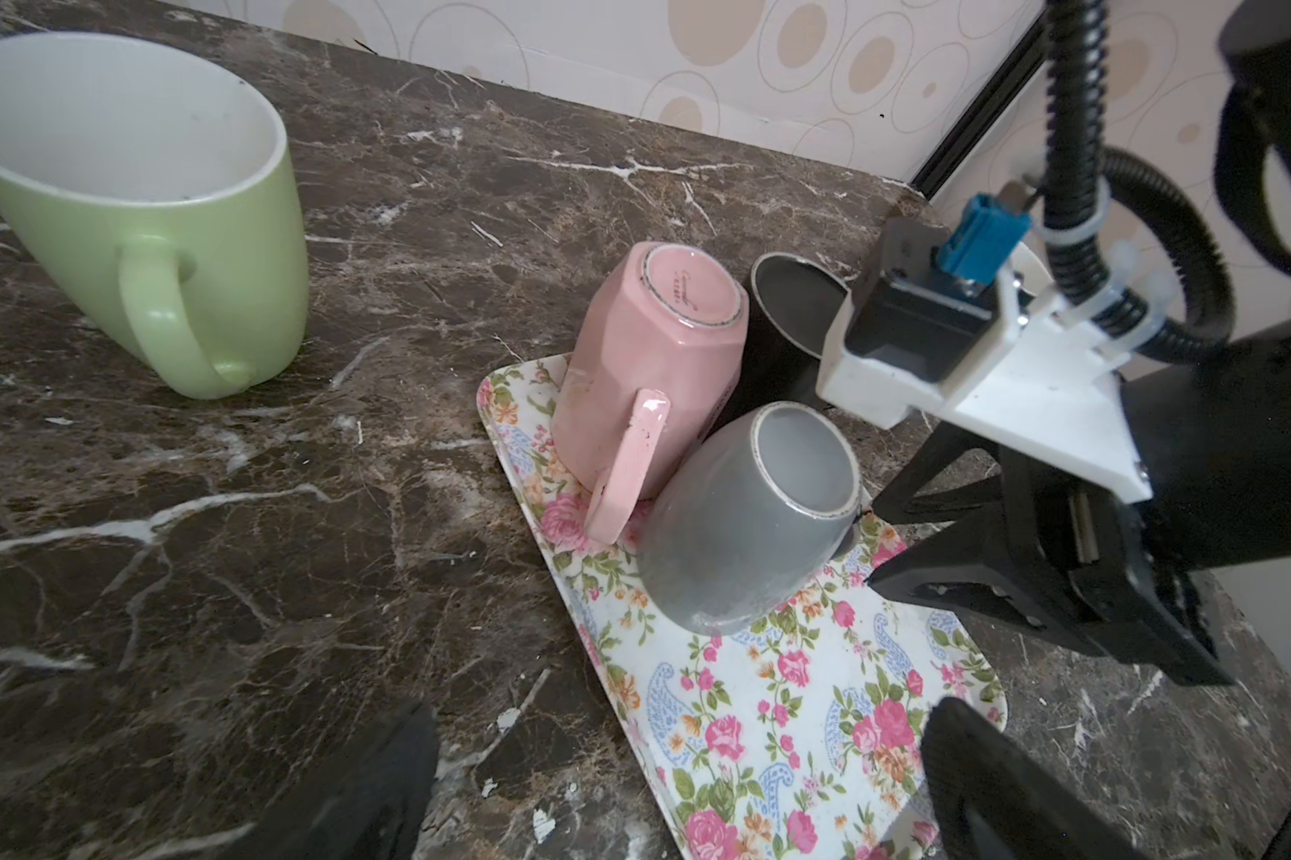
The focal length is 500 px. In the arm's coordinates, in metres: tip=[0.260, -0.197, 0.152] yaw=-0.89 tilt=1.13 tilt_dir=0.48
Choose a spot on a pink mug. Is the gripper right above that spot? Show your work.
Pink mug: pixel (651, 376)
Where the gripper would land: (535, 788)
Gap right in the image: about 0.010 m
Gap up in the image: about 0.131 m
Image right, in the arm's axes = (cos(yaw), sin(yaw)) = (cos(-0.89), sin(-0.89)) = (0.629, -0.777)
Image up, in the arm's axes = (-sin(yaw), cos(yaw)) = (0.777, 0.629)
Move = gap right * image right + gap up * image up = 0.010 * (0.629, -0.777) + 0.131 * (0.777, 0.629) = (0.108, 0.075) m
Target = tip + move = (0.260, -0.197) + (0.108, 0.075) = (0.368, -0.122) m
Distance to move = sqrt(0.108^2 + 0.075^2) = 0.131 m
Lined up (within 0.02 m)? 0.131 >= 0.02, so no
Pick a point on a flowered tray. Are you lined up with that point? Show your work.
Flowered tray: pixel (775, 719)
Where the gripper would land: (535, 788)
Gap right in the image: about 0.113 m
Gap up in the image: about 0.028 m
Image right, in the arm's axes = (cos(yaw), sin(yaw)) = (cos(-0.89), sin(-0.89)) = (0.629, -0.777)
Image up, in the arm's axes = (-sin(yaw), cos(yaw)) = (0.777, 0.629)
Move = gap right * image right + gap up * image up = 0.113 * (0.629, -0.777) + 0.028 * (0.777, 0.629) = (0.093, -0.070) m
Target = tip + move = (0.260, -0.197) + (0.093, -0.070) = (0.353, -0.267) m
Distance to move = sqrt(0.093^2 + (-0.070)^2) = 0.116 m
Lined up (within 0.02 m)? 0.116 >= 0.02, so no
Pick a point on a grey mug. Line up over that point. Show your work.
Grey mug: pixel (755, 509)
Where the gripper would land: (535, 788)
Gap right in the image: about 0.052 m
Gap up in the image: about 0.078 m
Image right, in the arm's axes = (cos(yaw), sin(yaw)) = (cos(-0.89), sin(-0.89)) = (0.629, -0.777)
Image up, in the arm's axes = (-sin(yaw), cos(yaw)) = (0.777, 0.629)
Move = gap right * image right + gap up * image up = 0.052 * (0.629, -0.777) + 0.078 * (0.777, 0.629) = (0.093, 0.009) m
Target = tip + move = (0.260, -0.197) + (0.093, 0.009) = (0.353, -0.188) m
Distance to move = sqrt(0.093^2 + 0.009^2) = 0.093 m
Lined up before moving (within 0.02 m)? 0.093 >= 0.02, so no
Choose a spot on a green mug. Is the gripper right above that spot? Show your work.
Green mug: pixel (131, 165)
Where the gripper would land: (535, 788)
Gap right in the image: about -0.198 m
Gap up in the image: about 0.186 m
Image right, in the arm's axes = (cos(yaw), sin(yaw)) = (cos(-0.89), sin(-0.89)) = (0.629, -0.777)
Image up, in the arm's axes = (-sin(yaw), cos(yaw)) = (0.777, 0.629)
Move = gap right * image right + gap up * image up = -0.198 * (0.629, -0.777) + 0.186 * (0.777, 0.629) = (0.020, 0.271) m
Target = tip + move = (0.260, -0.197) + (0.020, 0.271) = (0.280, 0.074) m
Distance to move = sqrt(0.020^2 + 0.271^2) = 0.272 m
Lined up (within 0.02 m)? 0.272 >= 0.02, so no
